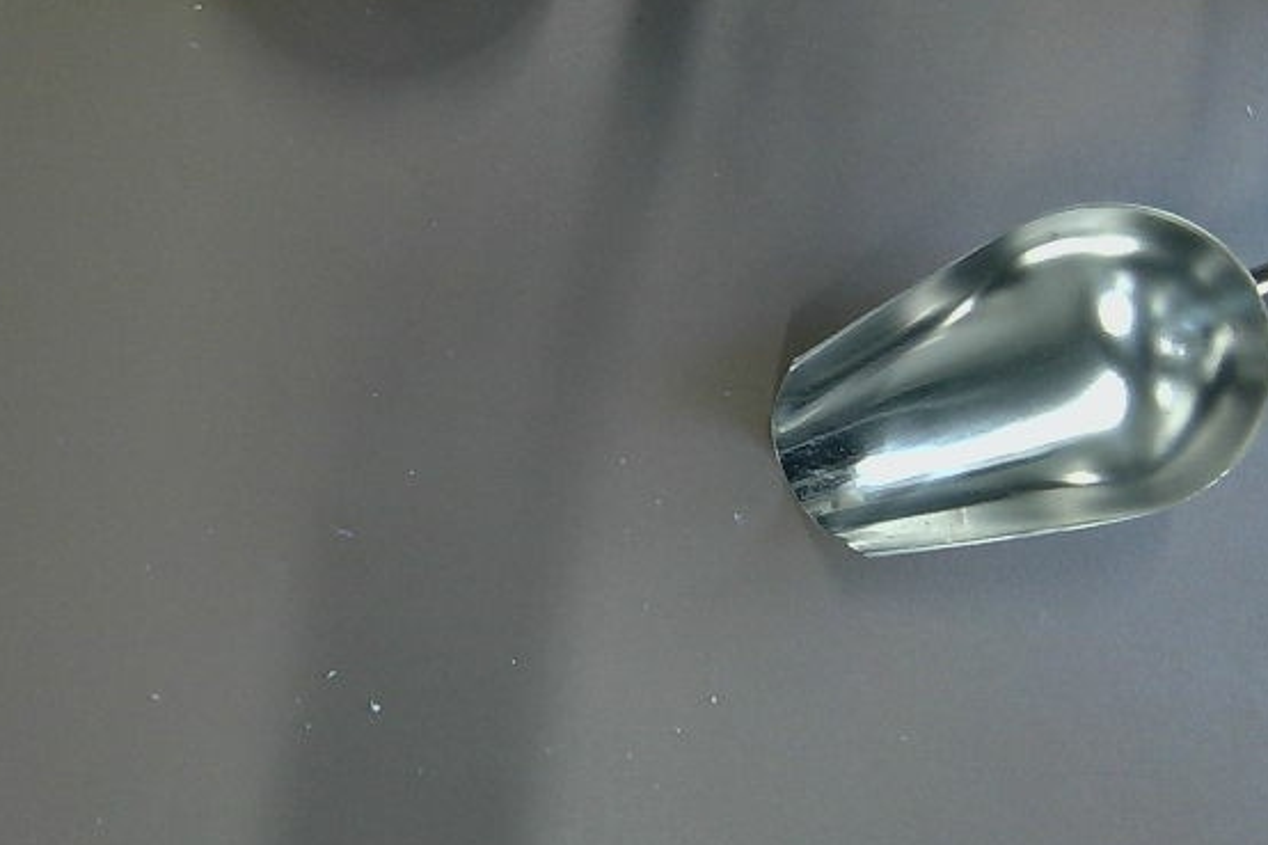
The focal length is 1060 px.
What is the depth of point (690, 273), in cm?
37.1
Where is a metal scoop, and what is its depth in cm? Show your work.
Position in the image: (1031, 385)
Edge pixels: (1009, 232), (1052, 531)
Size in the image = sqrt((1052 - 1009)**2 + (531 - 232)**2) = 302 px
Real size ~ 9.4 cm
Distance from the camera = focal length * real size / size in the image = 1060 * 9.4 / 302 = 33.0 cm
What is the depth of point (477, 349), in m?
0.38
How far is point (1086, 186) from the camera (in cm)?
36.3
